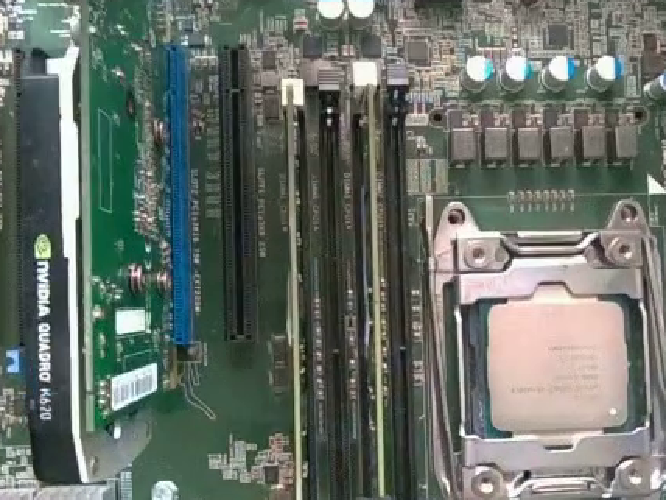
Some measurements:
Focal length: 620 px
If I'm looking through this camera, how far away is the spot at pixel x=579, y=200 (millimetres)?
196 mm
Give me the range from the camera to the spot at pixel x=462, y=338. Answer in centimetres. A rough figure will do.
19 cm
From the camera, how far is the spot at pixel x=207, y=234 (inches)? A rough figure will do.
8 in
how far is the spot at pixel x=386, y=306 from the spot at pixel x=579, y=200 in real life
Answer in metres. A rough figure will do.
0.07 m
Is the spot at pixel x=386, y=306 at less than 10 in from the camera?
yep
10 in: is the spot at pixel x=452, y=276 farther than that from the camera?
nope
